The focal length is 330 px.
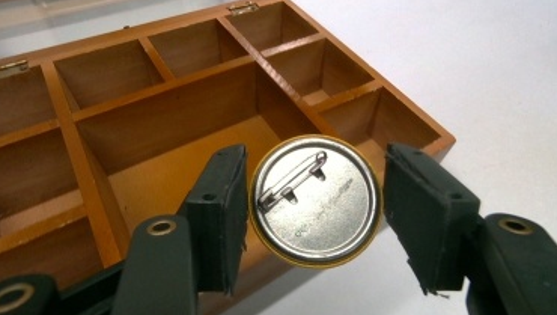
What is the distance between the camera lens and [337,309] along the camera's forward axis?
18.5 centimetres

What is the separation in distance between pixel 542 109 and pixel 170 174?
328 millimetres

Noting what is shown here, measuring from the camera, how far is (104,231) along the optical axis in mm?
150

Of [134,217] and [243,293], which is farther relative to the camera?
[134,217]

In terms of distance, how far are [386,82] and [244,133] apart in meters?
0.110

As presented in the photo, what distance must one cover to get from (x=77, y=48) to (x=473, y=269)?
261 millimetres

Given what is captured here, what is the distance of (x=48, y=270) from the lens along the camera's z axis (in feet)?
0.546

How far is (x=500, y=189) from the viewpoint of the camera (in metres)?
0.239

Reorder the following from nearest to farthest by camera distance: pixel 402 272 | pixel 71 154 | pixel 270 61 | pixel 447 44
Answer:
pixel 71 154
pixel 402 272
pixel 270 61
pixel 447 44

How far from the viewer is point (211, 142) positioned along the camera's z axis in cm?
24.6

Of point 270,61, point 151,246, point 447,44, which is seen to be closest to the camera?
point 151,246

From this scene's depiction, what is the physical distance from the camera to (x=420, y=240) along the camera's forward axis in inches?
3.07

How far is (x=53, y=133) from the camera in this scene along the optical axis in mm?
185

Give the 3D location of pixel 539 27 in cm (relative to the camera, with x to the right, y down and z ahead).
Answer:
(31.0, -15.4, 37.9)

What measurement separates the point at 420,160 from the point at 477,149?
0.212 m

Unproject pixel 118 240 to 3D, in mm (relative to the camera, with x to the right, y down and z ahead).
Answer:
(-76, 39, 156)

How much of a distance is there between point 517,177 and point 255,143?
20.2cm

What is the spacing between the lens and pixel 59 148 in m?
0.193

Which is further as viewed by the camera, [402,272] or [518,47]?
[518,47]

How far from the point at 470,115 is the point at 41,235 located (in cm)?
31.6

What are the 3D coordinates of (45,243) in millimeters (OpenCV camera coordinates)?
(-108, 40, 152)

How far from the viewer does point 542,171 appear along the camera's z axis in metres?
0.251
